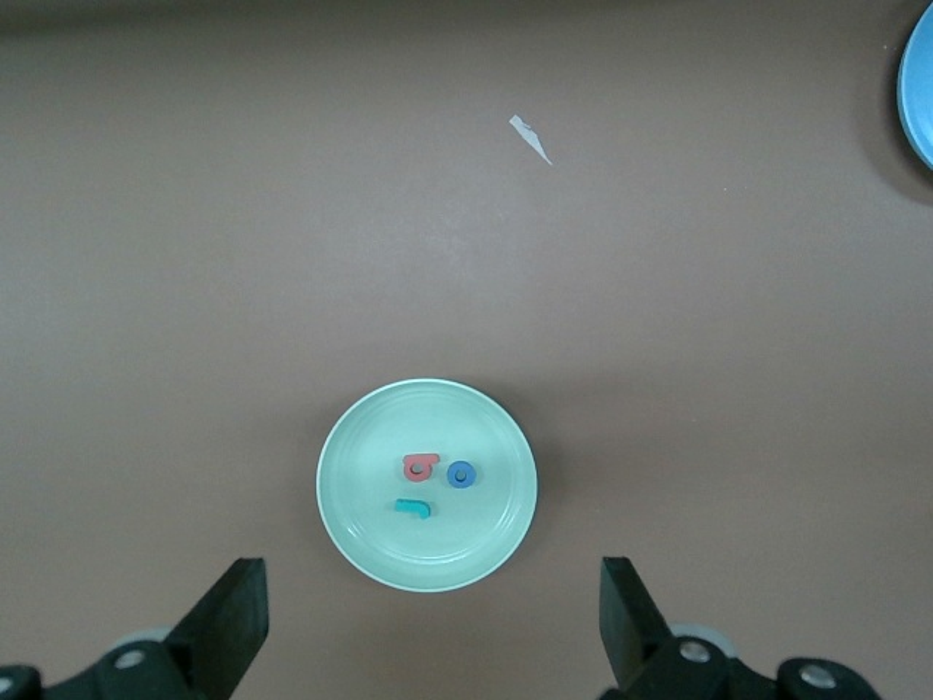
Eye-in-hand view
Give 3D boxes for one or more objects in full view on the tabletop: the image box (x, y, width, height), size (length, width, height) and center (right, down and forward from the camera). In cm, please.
1. mint green plate: [316, 379, 220, 213]; [19.3, 19.0, 2.3]; [-3.6, 12.3, 52.0] cm

